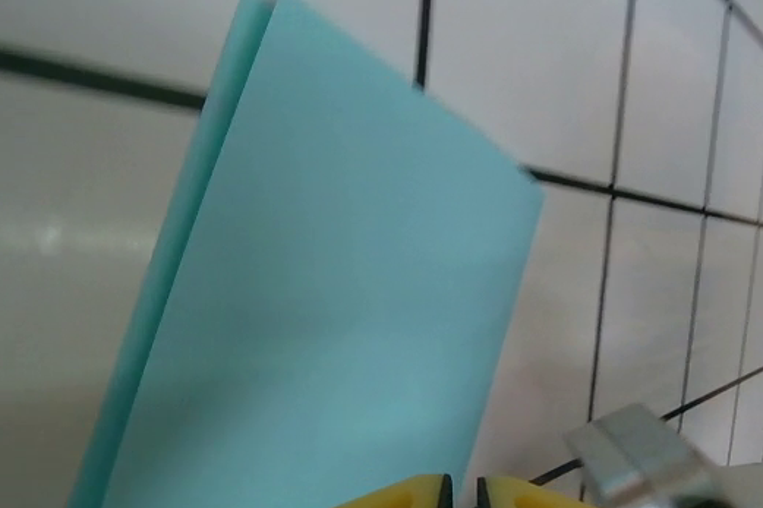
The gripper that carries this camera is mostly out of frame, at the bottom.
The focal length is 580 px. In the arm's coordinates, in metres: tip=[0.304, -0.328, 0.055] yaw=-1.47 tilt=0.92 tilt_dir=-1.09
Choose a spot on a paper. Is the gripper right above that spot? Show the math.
Paper: pixel (331, 322)
Going straight down, the gripper lands at: (304, 433)
Offset right in the image ≈ 0.007 m
Offset up in the image ≈ 0.023 m
Image right, in the arm's axes = (cos(yaw), sin(yaw)) = (cos(-1.47), sin(-1.47)) = (0.101, -0.995)
Image up, in the arm's axes = (-sin(yaw), cos(yaw)) = (0.995, 0.101)
Move = offset right · image right + offset up · image up = 0.007 · (0.101, -0.995) + 0.023 · (0.995, 0.101) = (0.024, -0.005) m
New position = tip + move = (0.304, -0.328) + (0.024, -0.005) = (0.328, -0.333) m
Length of the move = √(0.024² + (-0.005)²) = 0.025 m
Lined up (within 0.02 m)? 0.025 ≥ 0.02, so no
